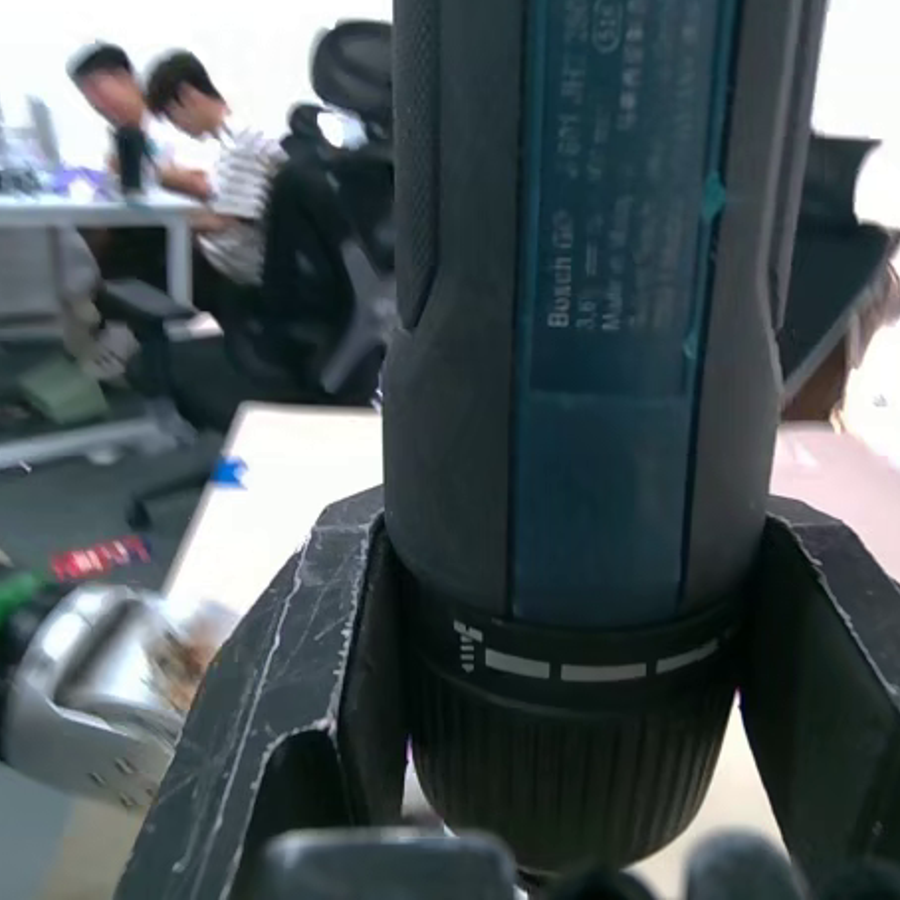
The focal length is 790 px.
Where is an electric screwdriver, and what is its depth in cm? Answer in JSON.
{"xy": [601, 102], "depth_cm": 5.7}
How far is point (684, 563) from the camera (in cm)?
6.8
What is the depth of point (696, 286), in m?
0.060
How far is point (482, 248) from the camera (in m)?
0.061
